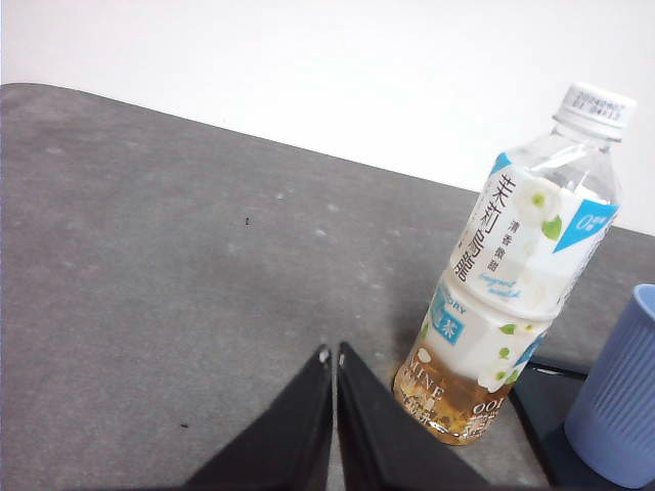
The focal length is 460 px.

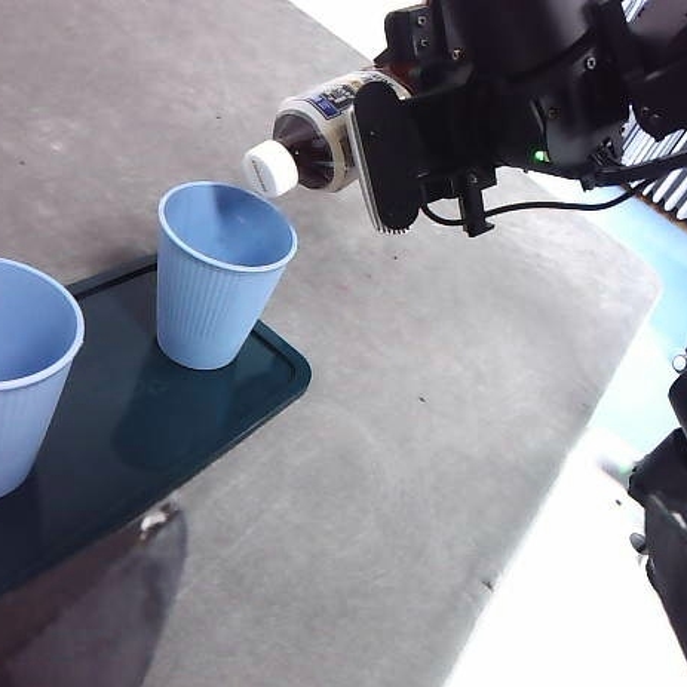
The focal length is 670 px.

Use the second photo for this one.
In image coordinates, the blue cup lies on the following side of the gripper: left.
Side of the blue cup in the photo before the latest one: right.
